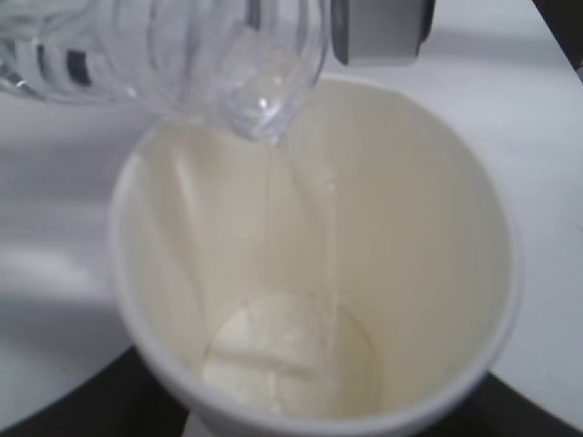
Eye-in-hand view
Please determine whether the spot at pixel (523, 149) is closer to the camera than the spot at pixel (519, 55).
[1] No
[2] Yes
[2]
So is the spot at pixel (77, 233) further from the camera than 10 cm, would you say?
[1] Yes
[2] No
[1]
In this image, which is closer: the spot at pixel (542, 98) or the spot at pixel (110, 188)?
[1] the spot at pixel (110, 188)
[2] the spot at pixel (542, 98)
[1]
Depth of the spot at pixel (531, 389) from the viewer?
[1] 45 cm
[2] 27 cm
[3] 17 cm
[3]
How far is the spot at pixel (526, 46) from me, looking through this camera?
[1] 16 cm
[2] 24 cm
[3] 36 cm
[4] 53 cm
[3]
